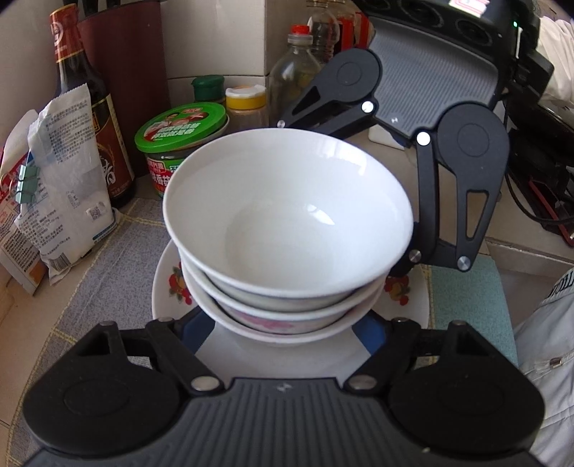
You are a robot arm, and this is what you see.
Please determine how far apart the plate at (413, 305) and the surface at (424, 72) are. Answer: Approximately 14.4 centimeters
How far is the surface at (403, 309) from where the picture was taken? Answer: Approximately 16.2 centimeters
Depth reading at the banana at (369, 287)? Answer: This image doesn't seem to have a banana in it.
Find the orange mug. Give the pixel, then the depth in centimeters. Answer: I don't see an orange mug.
